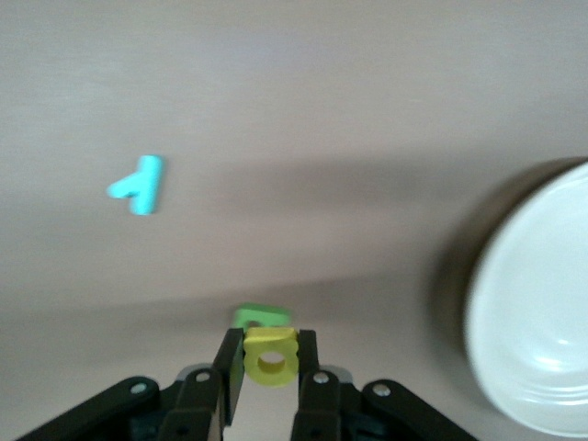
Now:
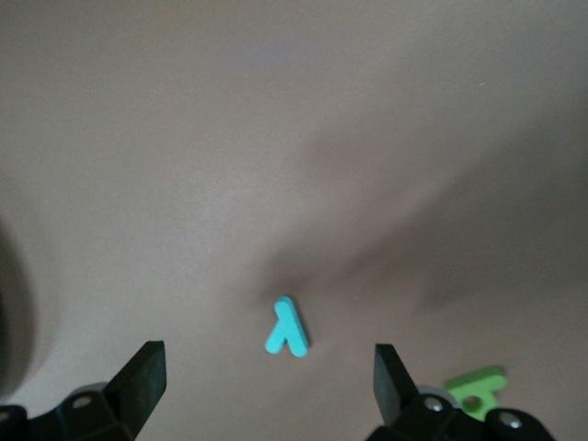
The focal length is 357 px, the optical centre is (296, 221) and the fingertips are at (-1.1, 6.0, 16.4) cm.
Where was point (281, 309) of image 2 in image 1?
[148, 164]
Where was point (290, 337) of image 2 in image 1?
[138, 194]
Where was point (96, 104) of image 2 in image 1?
out of view
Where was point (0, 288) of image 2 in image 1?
out of view
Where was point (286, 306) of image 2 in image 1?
[153, 164]
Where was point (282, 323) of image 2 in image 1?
[140, 177]
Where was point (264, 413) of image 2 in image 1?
[67, 247]
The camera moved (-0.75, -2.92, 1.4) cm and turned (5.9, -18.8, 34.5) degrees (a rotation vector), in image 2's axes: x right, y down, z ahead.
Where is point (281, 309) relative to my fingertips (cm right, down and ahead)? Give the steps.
In image 1: (148, 164)
Lens distortion: small
With the camera's turn undone = (148, 164) rotated by (-5.9, 18.8, -34.5) degrees = (271, 256)
Parallax in y = 256 - 309 = -53 px
Pixels from centre = 256 - 221 = 35 px
Depth = (focal length * move down - pixels from centre * move ahead) / parallax = (357 * (-2.92) - 35 * 1.4) / (-53) = (-1042.44 - 49) / (-53) = -1091.44 / (-53) = 20.6 cm
Right of the camera = (x - centre x) * depth / focal length = (281 - 296) * 20.6 / 357 = -0.9 cm
Down from the camera = (y - centre y) * depth / focal length = (309 - 221) * 20.6 / 357 = 5.1 cm
Offset = (right, down, depth) - fingertips = (-0.9, 5.1, 20.6) - (-1.1, 6.0, 16.4) = (0.2, -0.9, 4.2) cm
Would the fingertips close on that exact spot? no
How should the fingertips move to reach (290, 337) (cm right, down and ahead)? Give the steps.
In image 1: (138, 194)
Lens distortion: small
With the camera's turn undone = (138, 194) rotated by (-5.9, 18.8, -34.5) degrees = (279, 284)
Parallax in y = 284 - 337 = -53 px
Pixels from centre = 284 - 221 = 63 px
Depth = (focal length * move down - pixels from centre * move ahead) / parallax = (357 * (-2.92) - 63 * 1.4) / (-53) = (-1042.44 - 88.2) / (-53) = -1130.64 / (-53) = 21.3 cm
Right of the camera = (x - centre x) * depth / focal length = (290 - 296) * 21.3 / 357 = -0.4 cm
Down from the camera = (y - centre y) * depth / focal length = (337 - 221) * 21.3 / 357 = 6.9 cm
Offset = (right, down, depth) - fingertips = (-0.4, 6.9, 21.3) - (-1.1, 6.0, 16.4) = (0.7, 0.9, 4.9) cm
Would the fingertips close on that exact spot? no
